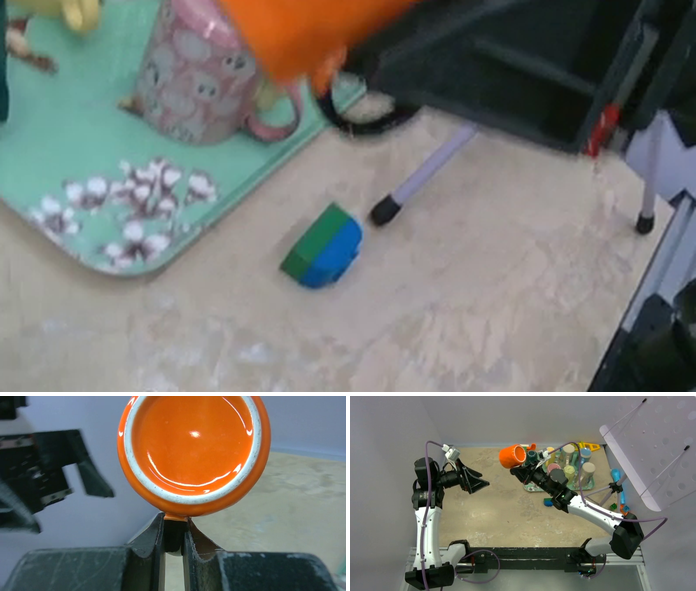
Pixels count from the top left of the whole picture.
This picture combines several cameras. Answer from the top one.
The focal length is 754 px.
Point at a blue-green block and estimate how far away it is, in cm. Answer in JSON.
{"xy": [320, 248], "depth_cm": 57.4}
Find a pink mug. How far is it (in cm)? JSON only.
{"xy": [193, 72], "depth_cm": 53.4}
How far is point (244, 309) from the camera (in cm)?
55.4
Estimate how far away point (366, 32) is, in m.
0.212
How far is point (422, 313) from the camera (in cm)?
63.6
